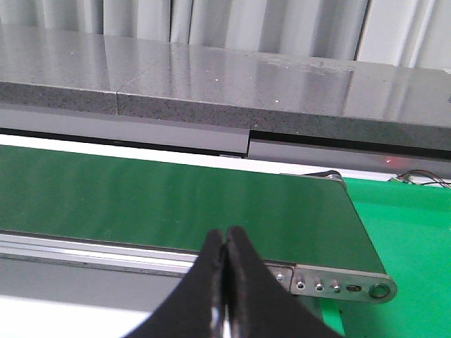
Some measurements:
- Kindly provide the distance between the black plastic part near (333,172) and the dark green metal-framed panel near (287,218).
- distance from the black plastic part near (333,172) to the dark green metal-framed panel near (287,218) is roughly 12.8 cm
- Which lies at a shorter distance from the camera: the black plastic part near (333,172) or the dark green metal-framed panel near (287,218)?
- Comparing the black plastic part near (333,172) with the dark green metal-framed panel near (287,218), the nearer to the camera is the dark green metal-framed panel.
